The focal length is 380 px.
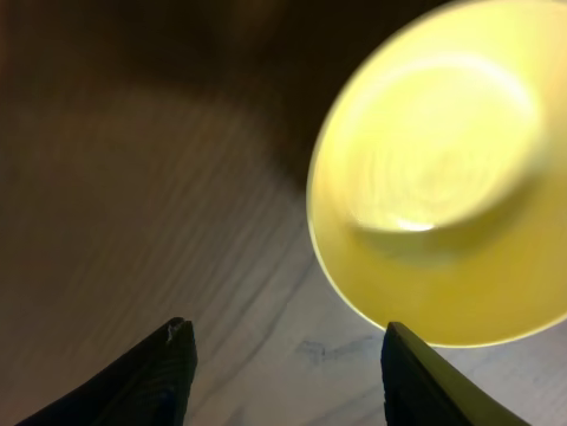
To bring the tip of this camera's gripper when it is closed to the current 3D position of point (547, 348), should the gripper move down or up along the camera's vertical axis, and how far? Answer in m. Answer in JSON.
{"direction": "down", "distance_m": 0.038}

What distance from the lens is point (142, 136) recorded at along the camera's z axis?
0.535 ft

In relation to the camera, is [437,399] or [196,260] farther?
[196,260]

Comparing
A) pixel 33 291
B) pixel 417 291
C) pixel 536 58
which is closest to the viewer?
pixel 536 58

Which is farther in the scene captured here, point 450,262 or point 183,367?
point 450,262

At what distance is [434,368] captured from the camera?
6.9cm

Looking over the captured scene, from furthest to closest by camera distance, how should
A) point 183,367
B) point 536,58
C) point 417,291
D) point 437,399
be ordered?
point 417,291 > point 536,58 > point 183,367 > point 437,399

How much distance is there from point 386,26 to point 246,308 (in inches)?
5.55

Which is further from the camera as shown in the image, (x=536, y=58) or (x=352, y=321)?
(x=352, y=321)

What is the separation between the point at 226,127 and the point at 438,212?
102 millimetres

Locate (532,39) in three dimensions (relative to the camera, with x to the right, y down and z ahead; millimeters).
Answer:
(87, -61, 132)

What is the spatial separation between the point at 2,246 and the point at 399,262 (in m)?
0.18

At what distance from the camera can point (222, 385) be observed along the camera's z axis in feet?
0.68

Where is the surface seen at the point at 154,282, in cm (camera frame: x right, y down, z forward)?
(-6.3, 3.4, 18.6)

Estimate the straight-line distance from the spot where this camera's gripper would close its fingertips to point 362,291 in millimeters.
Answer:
67

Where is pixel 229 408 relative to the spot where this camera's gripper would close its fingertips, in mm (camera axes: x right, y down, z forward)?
(-30, 75, 118)

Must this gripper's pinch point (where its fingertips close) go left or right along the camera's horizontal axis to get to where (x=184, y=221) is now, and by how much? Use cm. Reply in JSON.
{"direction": "left", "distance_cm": 4.5}

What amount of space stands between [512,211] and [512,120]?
0.04m

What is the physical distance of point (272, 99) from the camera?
0.16 m

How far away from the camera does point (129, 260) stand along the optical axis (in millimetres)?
182

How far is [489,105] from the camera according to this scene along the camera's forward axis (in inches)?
6.16

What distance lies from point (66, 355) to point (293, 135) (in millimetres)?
163

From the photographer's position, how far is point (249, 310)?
0.19m

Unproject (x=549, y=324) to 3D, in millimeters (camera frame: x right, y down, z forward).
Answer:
(98, 41, 140)

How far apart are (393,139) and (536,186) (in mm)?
65

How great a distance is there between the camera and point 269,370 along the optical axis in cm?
20.5

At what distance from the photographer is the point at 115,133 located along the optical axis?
162 mm
